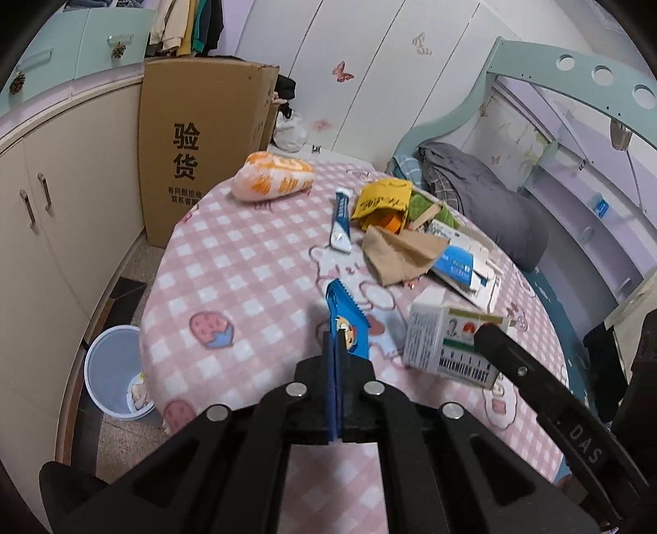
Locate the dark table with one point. No dark table in this image
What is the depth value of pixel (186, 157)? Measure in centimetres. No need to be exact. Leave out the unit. 71
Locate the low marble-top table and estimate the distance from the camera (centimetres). Not in frame
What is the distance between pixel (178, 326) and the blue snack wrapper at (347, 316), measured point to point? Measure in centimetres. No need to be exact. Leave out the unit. 11
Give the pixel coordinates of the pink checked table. (246, 255)
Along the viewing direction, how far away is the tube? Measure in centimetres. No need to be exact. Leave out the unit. 26
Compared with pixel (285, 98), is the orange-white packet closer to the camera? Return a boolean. True
